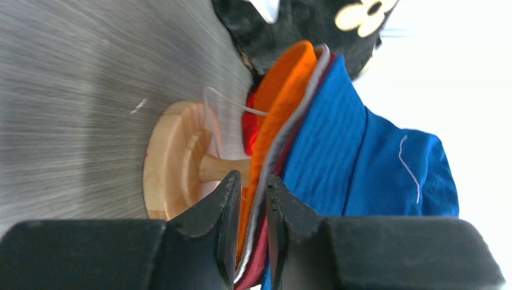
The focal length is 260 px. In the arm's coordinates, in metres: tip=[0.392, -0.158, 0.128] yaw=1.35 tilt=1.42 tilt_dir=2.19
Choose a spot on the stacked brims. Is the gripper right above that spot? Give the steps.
Stacked brims: at (284, 106)
Going straight down, the gripper lands at: (87, 171)
Error right in the image ≈ 0.044 m
Error up in the image ≈ 0.045 m
Image right, in the arm's axes = (cos(yaw), sin(yaw)) = (cos(1.35), sin(1.35)) = (0.219, 0.976)
Image up, in the arm's axes = (-sin(yaw), cos(yaw)) = (-0.976, 0.219)
Move = error right × image right + error up × image up = 0.044 × (0.219, 0.976) + 0.045 × (-0.976, 0.219) = (-0.034, 0.053) m
New position = tip + move = (0.392, -0.158) + (-0.034, 0.053) = (0.358, -0.105) m
Length of the move = √((-0.034)² + 0.053²) = 0.063 m
Lined up (within 0.02 m)? 0.063 ≥ 0.02, so no
